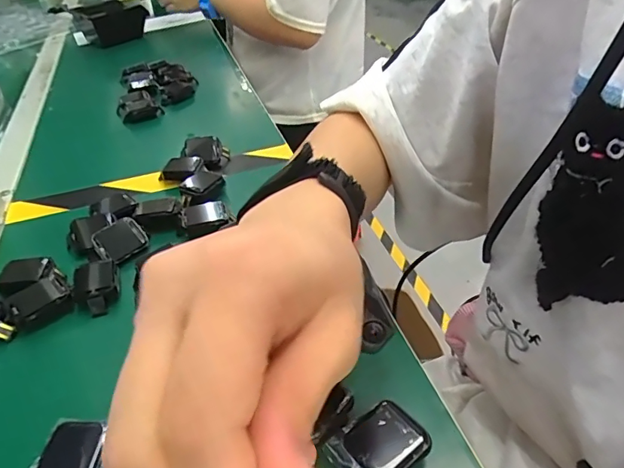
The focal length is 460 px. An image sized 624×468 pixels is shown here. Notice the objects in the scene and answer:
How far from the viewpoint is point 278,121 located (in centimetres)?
101.5

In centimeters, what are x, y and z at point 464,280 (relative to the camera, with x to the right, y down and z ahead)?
(15.8, 4.9, 49.0)

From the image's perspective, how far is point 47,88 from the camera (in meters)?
0.719

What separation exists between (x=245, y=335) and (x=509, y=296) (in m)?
0.251

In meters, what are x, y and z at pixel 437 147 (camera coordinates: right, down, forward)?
(0.078, -0.054, 0.300)

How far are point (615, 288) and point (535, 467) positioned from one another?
0.596 ft

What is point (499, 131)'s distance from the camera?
279mm

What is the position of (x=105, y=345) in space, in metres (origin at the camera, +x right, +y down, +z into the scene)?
(-0.147, 0.079, 0.316)

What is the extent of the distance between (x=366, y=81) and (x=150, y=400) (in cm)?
28.2

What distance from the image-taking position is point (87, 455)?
0.765 feet

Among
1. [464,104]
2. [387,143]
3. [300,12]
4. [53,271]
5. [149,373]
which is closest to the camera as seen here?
[149,373]

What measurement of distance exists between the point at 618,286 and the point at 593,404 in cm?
7.1

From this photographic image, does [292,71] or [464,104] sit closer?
[464,104]

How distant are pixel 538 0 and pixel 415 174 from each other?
11.3cm

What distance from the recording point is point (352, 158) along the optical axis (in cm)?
32.8

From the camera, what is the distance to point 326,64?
0.907 metres

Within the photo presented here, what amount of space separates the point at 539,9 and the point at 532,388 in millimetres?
225

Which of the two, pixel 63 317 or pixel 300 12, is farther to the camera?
pixel 300 12

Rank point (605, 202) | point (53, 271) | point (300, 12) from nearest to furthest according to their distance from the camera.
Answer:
point (605, 202)
point (53, 271)
point (300, 12)

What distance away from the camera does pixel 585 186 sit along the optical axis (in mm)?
217

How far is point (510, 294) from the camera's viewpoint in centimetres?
30.7

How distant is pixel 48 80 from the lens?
2.423ft
